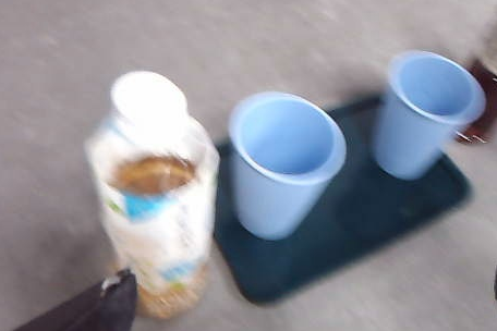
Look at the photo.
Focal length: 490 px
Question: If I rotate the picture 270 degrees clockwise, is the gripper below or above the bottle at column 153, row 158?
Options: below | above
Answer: above

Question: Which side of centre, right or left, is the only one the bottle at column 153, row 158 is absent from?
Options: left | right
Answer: right

